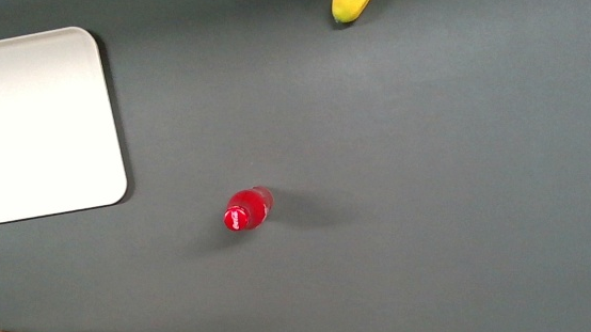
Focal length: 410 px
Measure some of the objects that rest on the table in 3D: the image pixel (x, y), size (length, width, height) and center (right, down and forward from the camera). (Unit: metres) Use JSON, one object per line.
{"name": "red bottle", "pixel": [246, 209], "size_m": [0.048, 0.042, 0.163], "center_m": [-0.058, 0.053, 0.552]}

